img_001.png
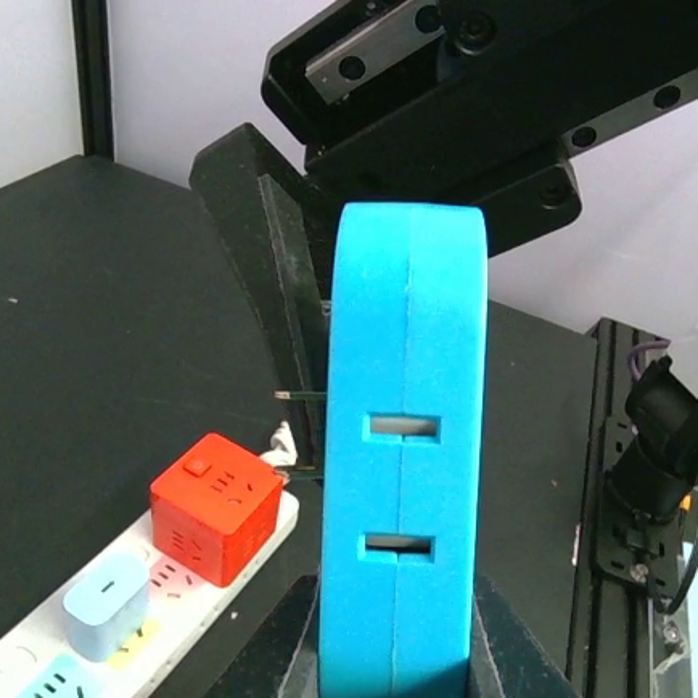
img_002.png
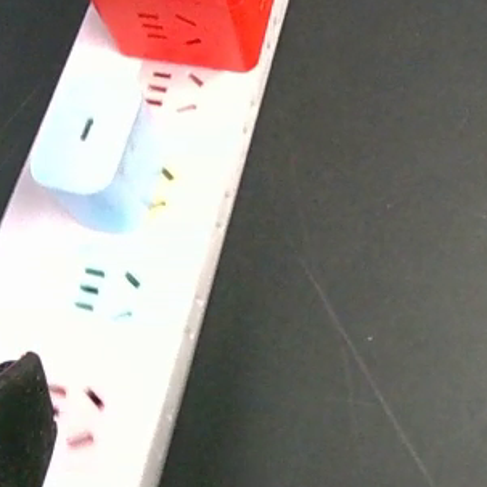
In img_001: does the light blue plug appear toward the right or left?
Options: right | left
left
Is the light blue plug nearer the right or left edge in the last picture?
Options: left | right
left
